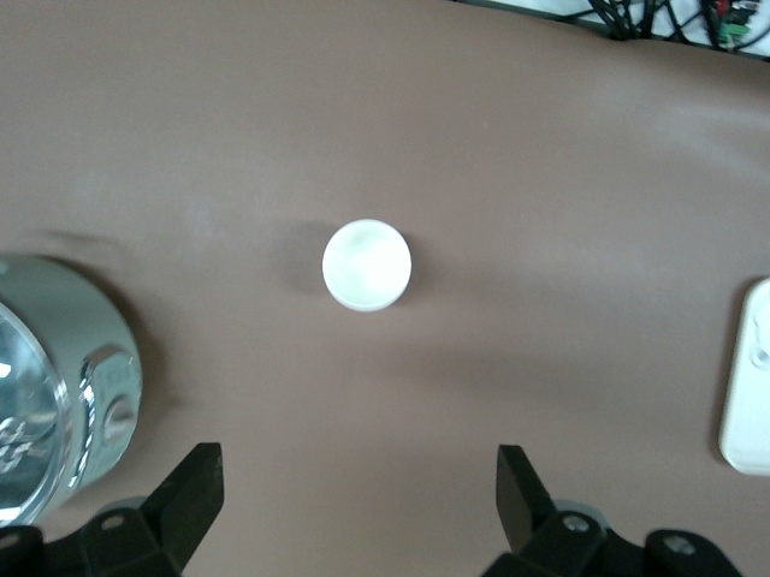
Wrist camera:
The off-center distance of the pot located at column 59, row 385 from the gripper centerline is 24.1 centimetres to the left.
The remaining forward travel before the fingers are even with the pot located at column 59, row 385 is 18.6 centimetres.
